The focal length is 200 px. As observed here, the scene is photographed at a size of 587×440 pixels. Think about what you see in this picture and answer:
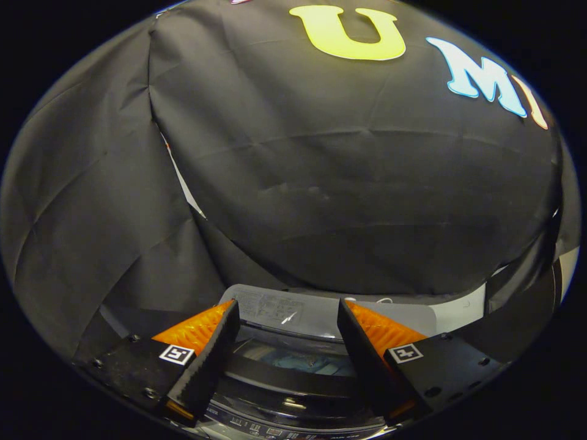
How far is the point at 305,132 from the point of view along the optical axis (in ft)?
1.23

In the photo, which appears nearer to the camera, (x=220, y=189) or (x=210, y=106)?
(x=210, y=106)

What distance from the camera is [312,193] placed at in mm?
453

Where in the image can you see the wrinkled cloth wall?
[323, 183]

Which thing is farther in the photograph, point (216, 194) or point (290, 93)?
point (216, 194)

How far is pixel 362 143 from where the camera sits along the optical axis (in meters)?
0.36

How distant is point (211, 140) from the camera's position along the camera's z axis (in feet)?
1.37

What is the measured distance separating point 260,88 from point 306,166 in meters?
0.23

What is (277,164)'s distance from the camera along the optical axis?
0.43 m

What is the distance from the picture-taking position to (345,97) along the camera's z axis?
31.0 cm

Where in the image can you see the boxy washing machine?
(293, 315)

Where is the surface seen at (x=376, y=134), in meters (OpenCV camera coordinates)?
(0.169, -0.202, 0.341)

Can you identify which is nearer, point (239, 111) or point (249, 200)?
point (239, 111)

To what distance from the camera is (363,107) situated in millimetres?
313

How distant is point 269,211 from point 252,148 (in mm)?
185

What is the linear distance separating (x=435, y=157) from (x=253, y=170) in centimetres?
42.7

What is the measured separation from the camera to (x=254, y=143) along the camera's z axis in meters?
0.41

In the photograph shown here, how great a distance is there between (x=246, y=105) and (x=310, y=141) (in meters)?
0.18

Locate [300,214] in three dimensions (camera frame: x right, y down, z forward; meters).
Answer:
(0.017, -0.017, 0.490)
